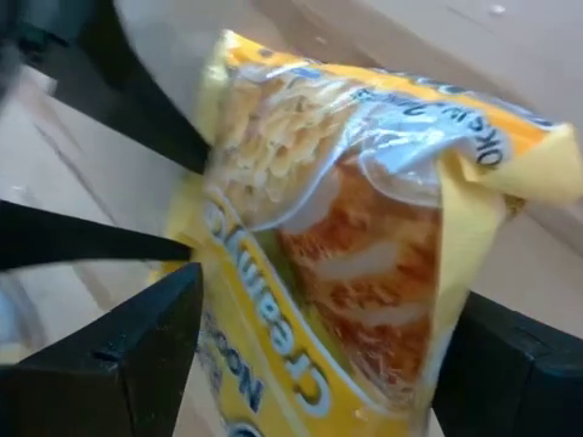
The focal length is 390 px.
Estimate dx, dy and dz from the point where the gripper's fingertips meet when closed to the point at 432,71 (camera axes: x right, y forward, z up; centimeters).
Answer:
(4.0, 1.7, 6.5)

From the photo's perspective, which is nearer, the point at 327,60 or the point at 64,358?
the point at 64,358

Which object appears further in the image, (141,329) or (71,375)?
(141,329)

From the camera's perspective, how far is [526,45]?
115 mm

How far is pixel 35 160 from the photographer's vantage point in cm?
22.1

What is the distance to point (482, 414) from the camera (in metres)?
0.074

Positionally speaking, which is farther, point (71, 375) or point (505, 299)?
point (505, 299)

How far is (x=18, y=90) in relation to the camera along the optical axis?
223 millimetres

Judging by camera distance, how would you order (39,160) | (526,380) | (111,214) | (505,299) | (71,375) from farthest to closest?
1. (39,160)
2. (111,214)
3. (505,299)
4. (526,380)
5. (71,375)

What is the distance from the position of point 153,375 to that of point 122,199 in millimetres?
143

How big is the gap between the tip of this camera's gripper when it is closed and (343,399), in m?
0.034

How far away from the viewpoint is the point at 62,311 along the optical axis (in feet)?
0.729

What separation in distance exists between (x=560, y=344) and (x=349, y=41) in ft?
0.362

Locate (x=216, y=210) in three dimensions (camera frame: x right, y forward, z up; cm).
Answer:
(-2.3, 11.9, 0.2)

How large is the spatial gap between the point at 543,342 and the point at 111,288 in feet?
0.631

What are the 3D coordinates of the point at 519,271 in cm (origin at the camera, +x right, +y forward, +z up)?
(6.8, 12.1, -1.6)

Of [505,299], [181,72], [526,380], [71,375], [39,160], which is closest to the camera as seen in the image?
[71,375]

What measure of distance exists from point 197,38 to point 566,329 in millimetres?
168

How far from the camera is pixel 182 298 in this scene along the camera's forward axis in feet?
0.272

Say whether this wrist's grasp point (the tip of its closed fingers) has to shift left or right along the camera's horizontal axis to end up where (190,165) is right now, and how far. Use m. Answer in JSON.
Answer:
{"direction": "left", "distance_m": 0.046}

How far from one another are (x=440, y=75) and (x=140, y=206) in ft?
0.460

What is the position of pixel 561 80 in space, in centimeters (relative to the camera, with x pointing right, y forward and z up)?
(7.5, 11.3, 3.8)

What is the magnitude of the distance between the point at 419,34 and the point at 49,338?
251 mm

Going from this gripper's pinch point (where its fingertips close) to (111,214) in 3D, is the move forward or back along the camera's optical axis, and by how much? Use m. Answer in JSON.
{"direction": "forward", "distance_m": 0.087}

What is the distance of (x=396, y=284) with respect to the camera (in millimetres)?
74

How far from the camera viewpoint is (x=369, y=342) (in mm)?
79

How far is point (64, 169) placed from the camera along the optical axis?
0.690 feet
